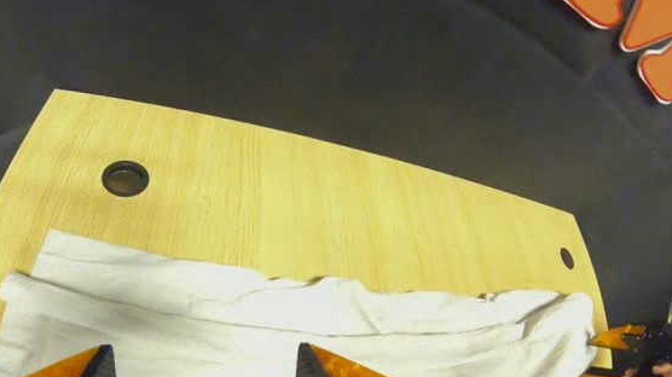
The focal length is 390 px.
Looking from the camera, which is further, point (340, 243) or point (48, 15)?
point (340, 243)

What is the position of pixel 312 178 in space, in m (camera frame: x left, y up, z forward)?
(0.033, 0.017, 0.552)

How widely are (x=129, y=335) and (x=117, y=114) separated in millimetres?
354

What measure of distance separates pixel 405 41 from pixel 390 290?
1.104 feet

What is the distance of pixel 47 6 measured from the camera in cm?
30.0

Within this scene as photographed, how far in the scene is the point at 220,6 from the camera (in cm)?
35.7

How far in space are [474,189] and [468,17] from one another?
1.456ft

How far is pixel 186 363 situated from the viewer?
0.299m

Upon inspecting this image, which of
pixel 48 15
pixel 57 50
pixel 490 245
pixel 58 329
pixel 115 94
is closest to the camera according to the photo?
pixel 58 329

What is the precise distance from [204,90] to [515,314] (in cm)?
61.3

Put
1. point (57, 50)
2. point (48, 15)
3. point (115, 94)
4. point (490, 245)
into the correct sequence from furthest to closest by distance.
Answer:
point (490, 245) > point (115, 94) > point (57, 50) > point (48, 15)

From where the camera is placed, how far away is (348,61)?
44.3 centimetres

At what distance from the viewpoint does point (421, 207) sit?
623mm

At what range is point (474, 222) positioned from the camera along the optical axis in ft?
2.188

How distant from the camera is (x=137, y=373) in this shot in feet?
0.884

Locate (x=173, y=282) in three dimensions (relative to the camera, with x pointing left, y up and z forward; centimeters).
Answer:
(15.6, -10.7, 34.6)

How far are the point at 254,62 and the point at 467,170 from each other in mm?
441

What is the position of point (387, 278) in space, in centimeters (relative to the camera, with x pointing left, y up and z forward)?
(-7.2, -12.9, 49.1)

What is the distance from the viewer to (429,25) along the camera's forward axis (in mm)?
383

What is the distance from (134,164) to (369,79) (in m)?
0.319

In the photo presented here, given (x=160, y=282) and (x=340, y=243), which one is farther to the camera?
(x=340, y=243)

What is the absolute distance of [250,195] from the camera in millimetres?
480

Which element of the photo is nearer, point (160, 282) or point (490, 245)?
point (160, 282)
